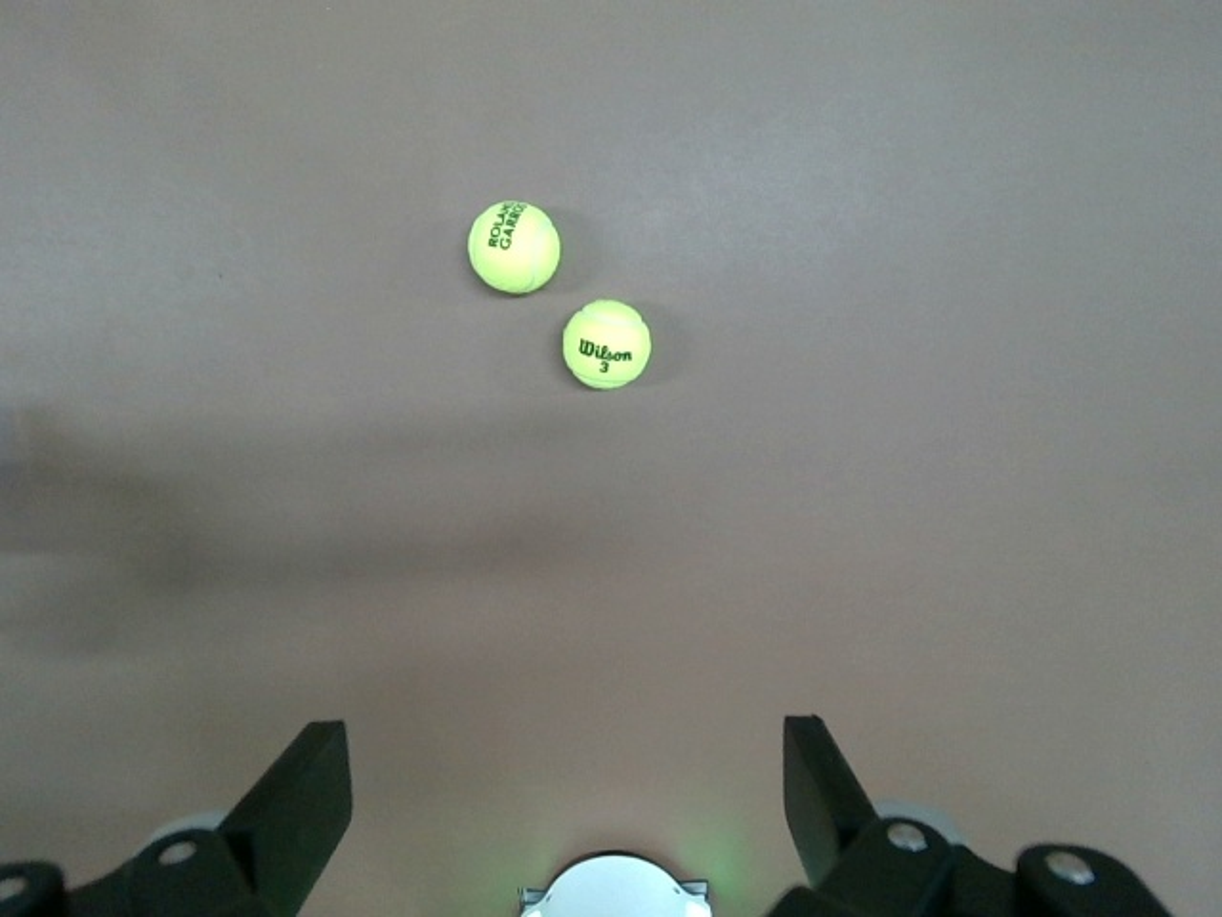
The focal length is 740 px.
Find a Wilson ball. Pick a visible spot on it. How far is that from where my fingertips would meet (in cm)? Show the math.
Where the fingertips would meet: pixel (567, 730), depth ≈ 16.4 cm
Wilson ball: pixel (608, 344), depth ≈ 54.8 cm
Ahead = object depth - fingertip depth = 54.8 - 16.4 = 38.4 cm
Right of the fingertips ≈ 0.5 cm
Down from the fingertips ≈ -14.6 cm
Straight-line distance = √(ahead² + right² + down²) = √(38.4² + 0.5² + (-14.6)²) = 41.1 cm
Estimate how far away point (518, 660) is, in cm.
66.9
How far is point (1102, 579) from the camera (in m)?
0.653
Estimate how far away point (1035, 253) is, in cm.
59.2
